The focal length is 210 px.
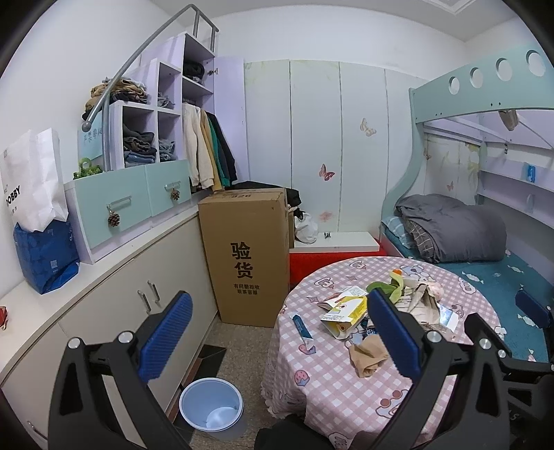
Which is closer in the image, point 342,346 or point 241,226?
point 342,346

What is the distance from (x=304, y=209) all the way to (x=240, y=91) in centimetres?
109.1

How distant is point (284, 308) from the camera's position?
45.8 centimetres

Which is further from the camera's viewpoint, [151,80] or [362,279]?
[151,80]

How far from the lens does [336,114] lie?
1426 millimetres

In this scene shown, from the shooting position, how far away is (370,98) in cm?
133.4

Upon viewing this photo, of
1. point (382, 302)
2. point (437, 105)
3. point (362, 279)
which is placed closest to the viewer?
point (382, 302)

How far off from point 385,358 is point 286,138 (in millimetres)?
1572

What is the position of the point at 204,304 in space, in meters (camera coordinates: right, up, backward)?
(-0.433, -0.426, -1.150)

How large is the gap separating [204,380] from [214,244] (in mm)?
692

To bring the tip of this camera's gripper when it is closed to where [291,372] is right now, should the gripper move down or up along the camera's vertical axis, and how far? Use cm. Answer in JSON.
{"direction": "down", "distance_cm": 20.3}

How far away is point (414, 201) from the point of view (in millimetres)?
1397

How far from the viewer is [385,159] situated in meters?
1.495

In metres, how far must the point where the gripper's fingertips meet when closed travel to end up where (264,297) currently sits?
1.131

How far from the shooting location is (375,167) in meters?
1.529

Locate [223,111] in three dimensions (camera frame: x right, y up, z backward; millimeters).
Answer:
(-428, 925, -1422)

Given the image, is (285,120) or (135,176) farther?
(285,120)

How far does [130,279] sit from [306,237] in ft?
3.872

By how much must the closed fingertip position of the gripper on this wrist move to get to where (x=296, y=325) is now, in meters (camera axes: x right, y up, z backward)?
(0.036, -0.152, -0.264)

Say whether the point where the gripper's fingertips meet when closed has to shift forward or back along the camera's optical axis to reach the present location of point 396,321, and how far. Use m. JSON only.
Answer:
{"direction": "back", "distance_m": 0.055}

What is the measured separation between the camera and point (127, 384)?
39 millimetres

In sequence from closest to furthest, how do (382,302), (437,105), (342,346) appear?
(382,302) → (342,346) → (437,105)

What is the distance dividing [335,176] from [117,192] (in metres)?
1.465

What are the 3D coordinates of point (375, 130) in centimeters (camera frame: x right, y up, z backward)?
(76.6, 80.0, -142.6)

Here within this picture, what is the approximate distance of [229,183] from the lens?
50.49 inches

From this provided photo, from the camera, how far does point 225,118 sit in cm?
144.2

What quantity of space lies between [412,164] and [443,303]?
4.801 feet
